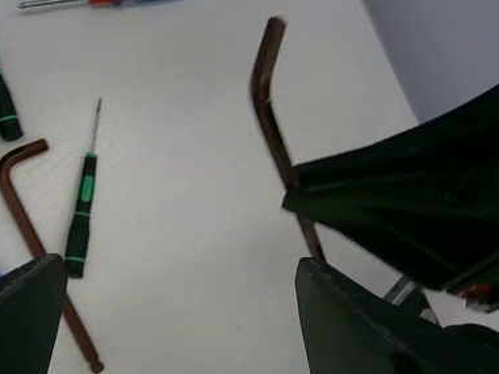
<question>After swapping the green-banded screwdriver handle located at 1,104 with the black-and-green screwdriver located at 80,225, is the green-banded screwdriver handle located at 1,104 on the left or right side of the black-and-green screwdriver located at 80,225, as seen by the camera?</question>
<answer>right</answer>
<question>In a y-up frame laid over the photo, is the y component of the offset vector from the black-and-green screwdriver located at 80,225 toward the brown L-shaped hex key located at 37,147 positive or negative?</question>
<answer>positive</answer>
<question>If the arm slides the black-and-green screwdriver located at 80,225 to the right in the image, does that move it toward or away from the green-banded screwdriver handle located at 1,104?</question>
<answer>away from</answer>
